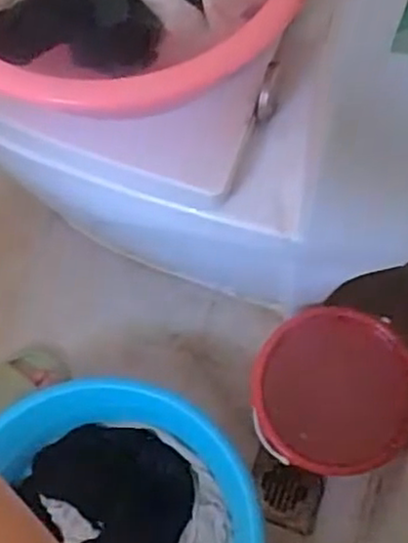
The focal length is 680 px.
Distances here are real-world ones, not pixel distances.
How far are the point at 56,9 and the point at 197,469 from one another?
644 mm

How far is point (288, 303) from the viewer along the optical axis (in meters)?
1.099

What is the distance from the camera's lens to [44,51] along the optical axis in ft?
2.050

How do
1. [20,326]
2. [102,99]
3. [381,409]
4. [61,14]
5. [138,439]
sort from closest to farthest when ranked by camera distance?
[102,99], [61,14], [381,409], [138,439], [20,326]

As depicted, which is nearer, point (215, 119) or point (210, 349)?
point (215, 119)

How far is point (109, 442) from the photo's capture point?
1.037 meters

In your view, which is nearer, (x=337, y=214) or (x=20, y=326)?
(x=337, y=214)

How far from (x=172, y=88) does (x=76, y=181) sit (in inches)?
9.20

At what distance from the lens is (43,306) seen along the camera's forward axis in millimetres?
1187

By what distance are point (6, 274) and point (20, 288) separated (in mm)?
35

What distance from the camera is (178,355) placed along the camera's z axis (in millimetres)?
1091

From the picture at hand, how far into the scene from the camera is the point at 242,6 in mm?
655

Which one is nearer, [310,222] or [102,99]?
[102,99]

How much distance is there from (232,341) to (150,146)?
441mm

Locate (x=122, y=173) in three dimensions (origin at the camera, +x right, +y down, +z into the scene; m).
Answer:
(-0.086, -0.103, 0.724)

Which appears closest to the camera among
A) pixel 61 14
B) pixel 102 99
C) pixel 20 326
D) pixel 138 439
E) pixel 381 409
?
pixel 102 99

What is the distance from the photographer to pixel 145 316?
115.8 centimetres

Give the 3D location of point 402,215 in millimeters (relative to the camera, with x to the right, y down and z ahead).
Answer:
(184, -52, 633)

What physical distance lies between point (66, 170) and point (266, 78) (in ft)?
0.790

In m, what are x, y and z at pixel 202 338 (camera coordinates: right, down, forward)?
(-0.002, 0.106, 1.082)

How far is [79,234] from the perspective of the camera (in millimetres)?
1200

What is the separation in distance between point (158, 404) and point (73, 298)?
1.098ft

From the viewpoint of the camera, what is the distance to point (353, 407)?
911mm
